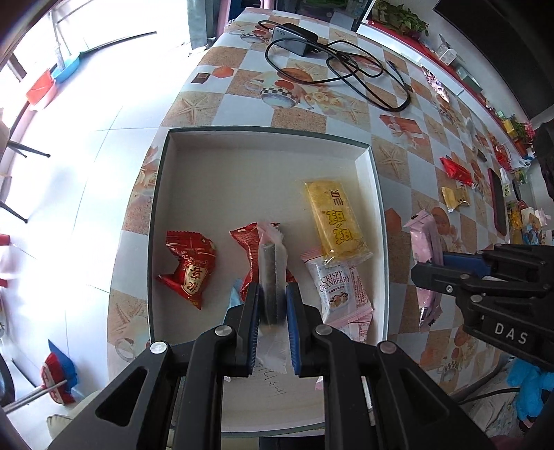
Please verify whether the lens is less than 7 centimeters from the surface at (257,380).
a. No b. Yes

a

